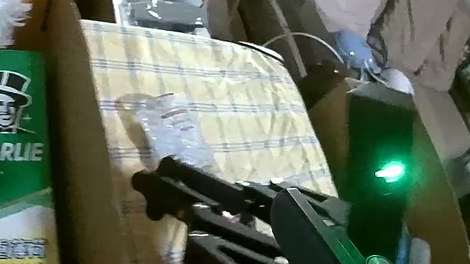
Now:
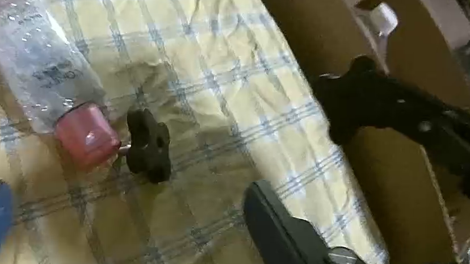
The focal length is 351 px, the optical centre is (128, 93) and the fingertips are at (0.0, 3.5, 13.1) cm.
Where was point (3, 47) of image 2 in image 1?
[163, 144]
